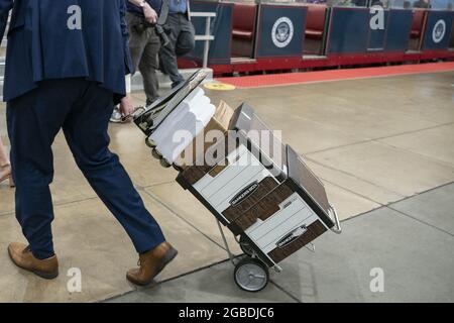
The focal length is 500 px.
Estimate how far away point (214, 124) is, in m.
2.320
